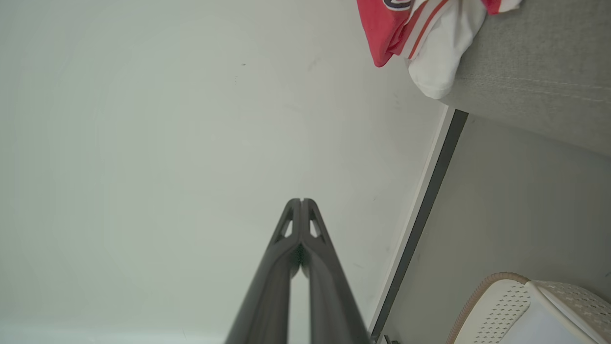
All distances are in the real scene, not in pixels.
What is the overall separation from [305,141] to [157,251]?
0.599 m

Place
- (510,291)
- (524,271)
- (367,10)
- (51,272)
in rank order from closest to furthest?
(367,10), (510,291), (524,271), (51,272)

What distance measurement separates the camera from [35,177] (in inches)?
24.11

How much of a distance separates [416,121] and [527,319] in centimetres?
48.7

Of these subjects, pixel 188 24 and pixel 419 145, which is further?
pixel 419 145

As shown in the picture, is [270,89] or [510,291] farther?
[270,89]

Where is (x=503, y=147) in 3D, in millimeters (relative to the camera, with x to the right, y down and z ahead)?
(453, -57, 546)

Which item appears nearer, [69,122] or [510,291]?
[510,291]

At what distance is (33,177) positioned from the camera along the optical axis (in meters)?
0.611

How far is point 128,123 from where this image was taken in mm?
593

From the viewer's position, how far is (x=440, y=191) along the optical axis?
2.426 feet

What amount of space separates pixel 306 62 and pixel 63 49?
21.36 inches

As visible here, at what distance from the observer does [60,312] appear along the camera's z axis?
2.668ft

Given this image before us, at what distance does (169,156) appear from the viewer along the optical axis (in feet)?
2.090

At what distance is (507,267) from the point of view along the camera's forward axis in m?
0.497

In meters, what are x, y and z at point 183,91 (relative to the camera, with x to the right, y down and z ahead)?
(-0.293, -0.192, 0.579)

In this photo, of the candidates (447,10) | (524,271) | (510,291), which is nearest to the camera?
(447,10)

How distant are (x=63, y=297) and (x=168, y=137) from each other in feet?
2.534

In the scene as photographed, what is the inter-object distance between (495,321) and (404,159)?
0.430 m

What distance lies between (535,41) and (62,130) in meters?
0.873

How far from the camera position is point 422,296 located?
0.767 meters

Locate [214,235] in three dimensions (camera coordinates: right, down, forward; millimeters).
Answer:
(-295, 204, 748)

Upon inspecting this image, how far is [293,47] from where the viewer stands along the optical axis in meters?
0.565
